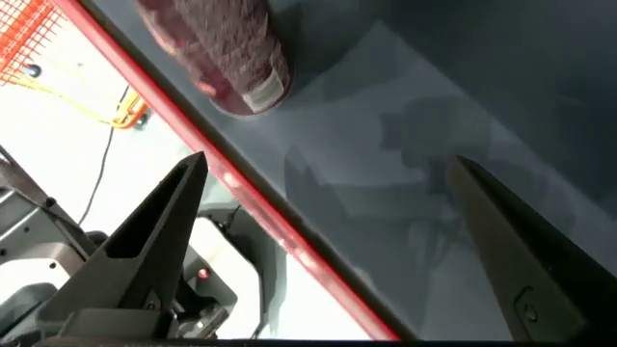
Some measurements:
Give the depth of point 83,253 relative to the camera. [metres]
0.366
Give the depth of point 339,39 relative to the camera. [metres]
0.238
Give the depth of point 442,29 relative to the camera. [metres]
0.233
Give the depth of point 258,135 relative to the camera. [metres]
0.235
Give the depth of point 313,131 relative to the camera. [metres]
0.232
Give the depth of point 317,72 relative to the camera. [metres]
0.237
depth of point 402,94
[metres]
0.230
